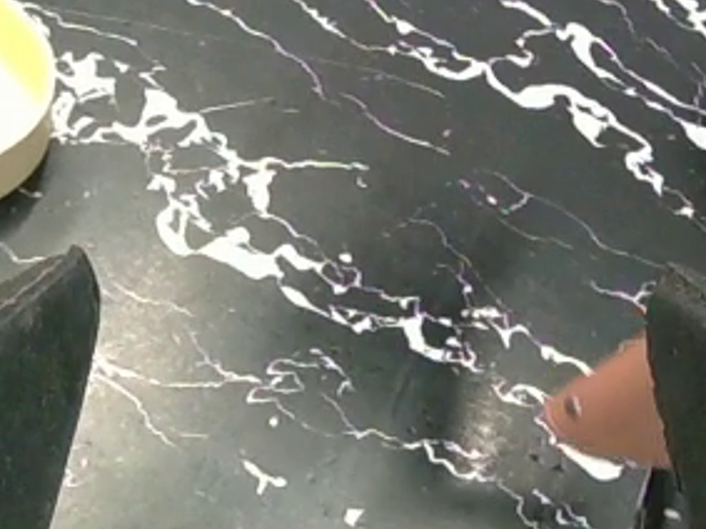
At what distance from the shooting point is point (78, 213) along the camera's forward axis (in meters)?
0.371

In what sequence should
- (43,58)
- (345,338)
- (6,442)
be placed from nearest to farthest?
(6,442) < (43,58) < (345,338)

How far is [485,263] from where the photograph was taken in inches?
16.03

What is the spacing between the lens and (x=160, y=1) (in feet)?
1.374

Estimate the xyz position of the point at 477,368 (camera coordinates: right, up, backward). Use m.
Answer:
(0.049, -0.040, -0.388)

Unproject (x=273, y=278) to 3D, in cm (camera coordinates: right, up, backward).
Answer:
(-3.0, -0.5, -38.1)

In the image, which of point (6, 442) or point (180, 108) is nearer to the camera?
point (6, 442)

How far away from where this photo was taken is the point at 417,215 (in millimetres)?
408

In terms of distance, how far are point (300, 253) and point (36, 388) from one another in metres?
0.261

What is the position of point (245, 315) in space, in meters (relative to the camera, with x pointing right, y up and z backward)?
(-0.040, -0.018, -0.372)

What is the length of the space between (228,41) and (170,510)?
19.6 cm

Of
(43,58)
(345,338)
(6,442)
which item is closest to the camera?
(6,442)

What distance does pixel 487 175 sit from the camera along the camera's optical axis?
425 mm

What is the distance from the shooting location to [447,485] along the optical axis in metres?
0.366

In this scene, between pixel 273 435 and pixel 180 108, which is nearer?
pixel 273 435

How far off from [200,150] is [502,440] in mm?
164

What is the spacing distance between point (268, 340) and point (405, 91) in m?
0.134

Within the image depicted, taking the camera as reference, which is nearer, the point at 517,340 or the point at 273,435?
the point at 273,435

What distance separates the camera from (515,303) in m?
0.404

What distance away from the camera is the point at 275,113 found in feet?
1.348

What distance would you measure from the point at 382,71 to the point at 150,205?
0.124 m

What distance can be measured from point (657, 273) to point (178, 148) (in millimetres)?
212

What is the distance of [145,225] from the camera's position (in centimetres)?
37.6
